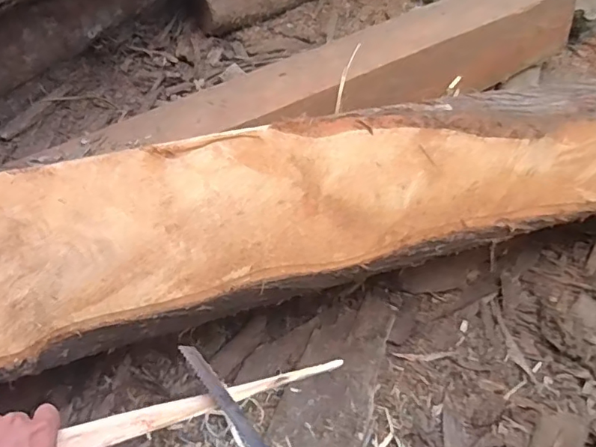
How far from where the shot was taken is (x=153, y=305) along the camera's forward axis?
2.398 feet

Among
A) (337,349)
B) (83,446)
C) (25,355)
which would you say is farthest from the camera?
(337,349)

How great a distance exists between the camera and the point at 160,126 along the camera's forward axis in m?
1.090

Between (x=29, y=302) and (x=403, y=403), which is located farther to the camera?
(x=403, y=403)

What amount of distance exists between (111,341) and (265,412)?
328mm

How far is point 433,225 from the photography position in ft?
2.957

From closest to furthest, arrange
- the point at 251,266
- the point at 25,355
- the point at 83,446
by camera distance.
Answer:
the point at 83,446, the point at 25,355, the point at 251,266

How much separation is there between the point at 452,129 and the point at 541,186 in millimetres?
200

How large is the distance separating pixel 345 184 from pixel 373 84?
448mm

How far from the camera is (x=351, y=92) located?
3.783 ft

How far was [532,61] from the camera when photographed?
1.496m

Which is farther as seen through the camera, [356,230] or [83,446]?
[356,230]

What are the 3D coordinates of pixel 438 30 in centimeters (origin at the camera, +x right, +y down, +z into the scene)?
(34.1, -48.4, 133.7)

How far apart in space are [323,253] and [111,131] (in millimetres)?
585

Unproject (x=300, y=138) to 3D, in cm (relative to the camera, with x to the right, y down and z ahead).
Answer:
(0.0, -13.5, 82.4)

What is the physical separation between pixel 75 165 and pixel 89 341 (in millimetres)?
249

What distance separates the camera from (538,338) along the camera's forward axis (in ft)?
3.465

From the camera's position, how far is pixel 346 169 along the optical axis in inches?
33.52

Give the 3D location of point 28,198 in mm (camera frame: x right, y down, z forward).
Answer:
(-374, -35, 673)

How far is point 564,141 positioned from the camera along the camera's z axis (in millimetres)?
1009

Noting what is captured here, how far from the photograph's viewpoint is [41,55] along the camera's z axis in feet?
4.125

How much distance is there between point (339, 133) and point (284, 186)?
131 millimetres

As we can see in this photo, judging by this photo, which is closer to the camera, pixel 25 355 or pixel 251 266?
pixel 25 355
